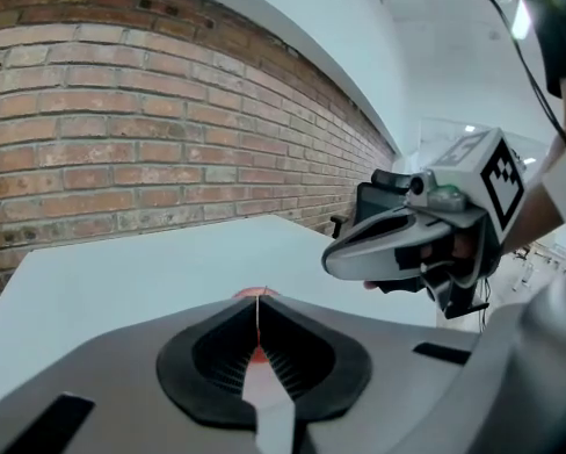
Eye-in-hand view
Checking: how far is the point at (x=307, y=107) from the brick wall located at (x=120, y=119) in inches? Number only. 28.9
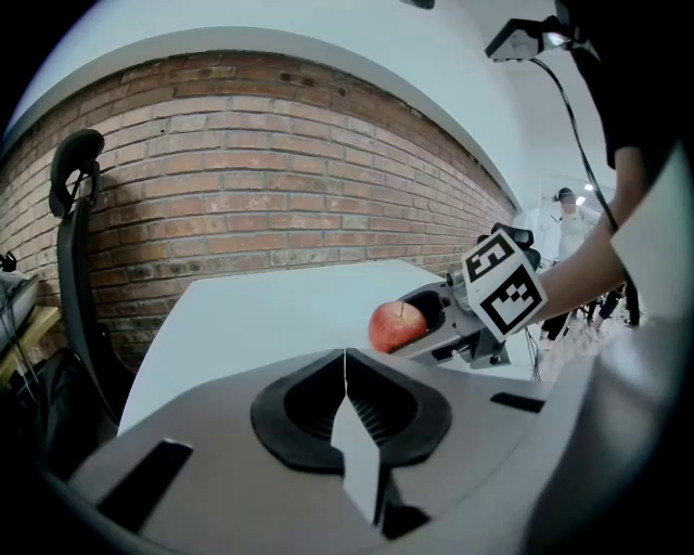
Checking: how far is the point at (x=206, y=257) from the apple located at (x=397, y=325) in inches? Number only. 20.5
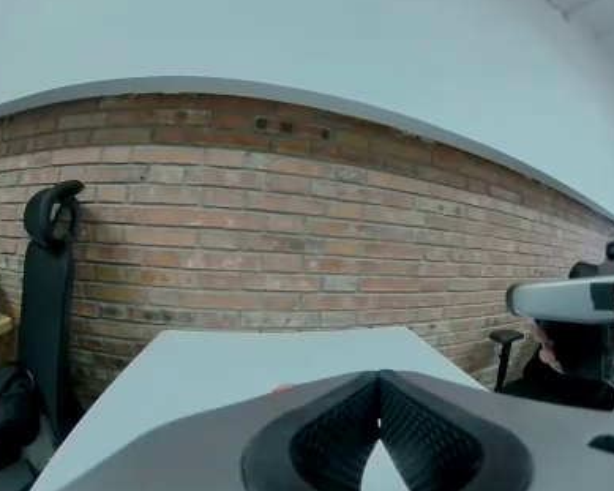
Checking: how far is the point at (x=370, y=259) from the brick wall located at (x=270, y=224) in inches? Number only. 13.1
